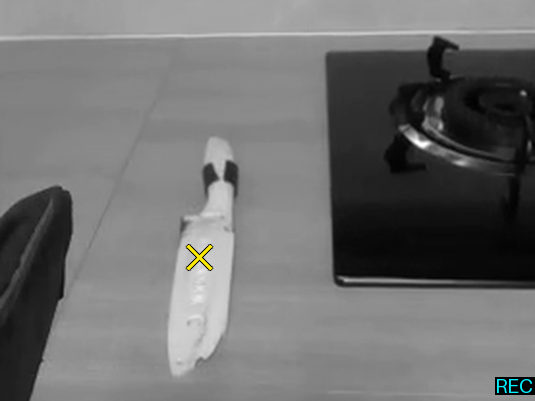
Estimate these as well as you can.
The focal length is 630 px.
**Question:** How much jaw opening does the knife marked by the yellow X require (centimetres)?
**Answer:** 3.8

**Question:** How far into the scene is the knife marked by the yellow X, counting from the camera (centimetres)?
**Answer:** 43.5

